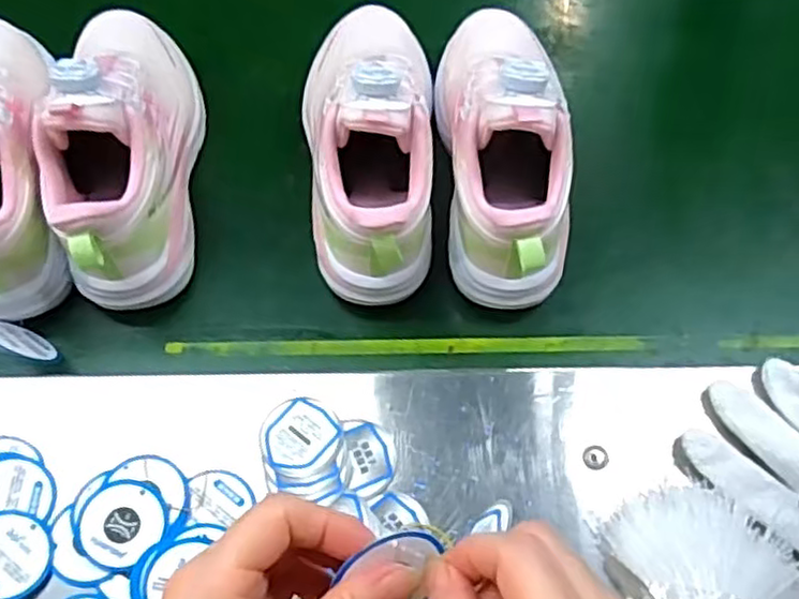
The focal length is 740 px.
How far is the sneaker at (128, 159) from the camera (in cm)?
47.0
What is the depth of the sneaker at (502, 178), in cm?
47.5
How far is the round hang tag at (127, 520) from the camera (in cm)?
41.2
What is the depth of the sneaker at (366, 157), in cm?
47.4
